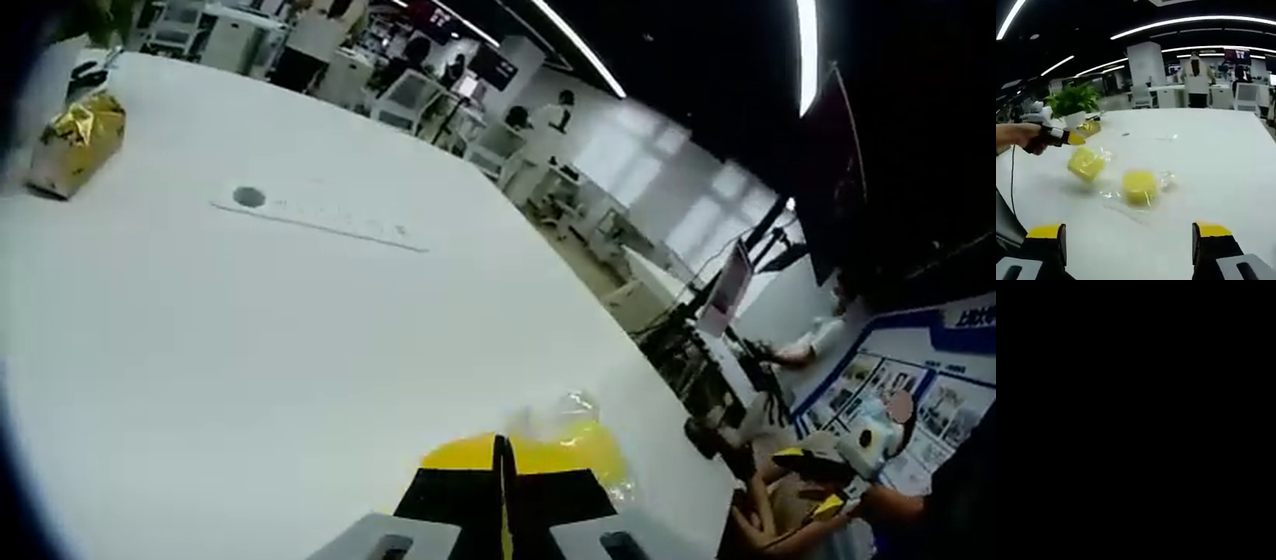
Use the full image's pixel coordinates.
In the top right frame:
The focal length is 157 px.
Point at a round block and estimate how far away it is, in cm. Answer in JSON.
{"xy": [1139, 186], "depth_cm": 34.0}
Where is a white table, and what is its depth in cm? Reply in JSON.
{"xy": [1245, 174], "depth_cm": 33.9}
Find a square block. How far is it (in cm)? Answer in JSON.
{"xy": [1087, 162], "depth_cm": 41.9}
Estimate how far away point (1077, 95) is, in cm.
94.2
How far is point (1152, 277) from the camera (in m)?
0.186
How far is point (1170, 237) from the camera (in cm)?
24.9
